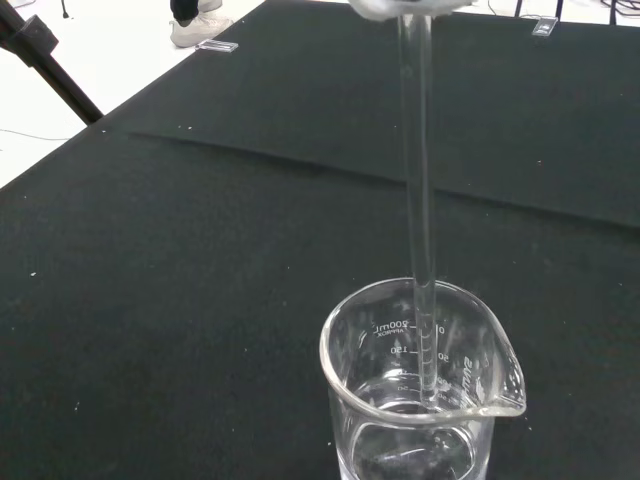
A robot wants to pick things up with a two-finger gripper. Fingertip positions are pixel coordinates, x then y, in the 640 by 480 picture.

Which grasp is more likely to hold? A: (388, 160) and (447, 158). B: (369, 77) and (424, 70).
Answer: A

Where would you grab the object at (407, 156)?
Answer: [[390, 156], [445, 153]]

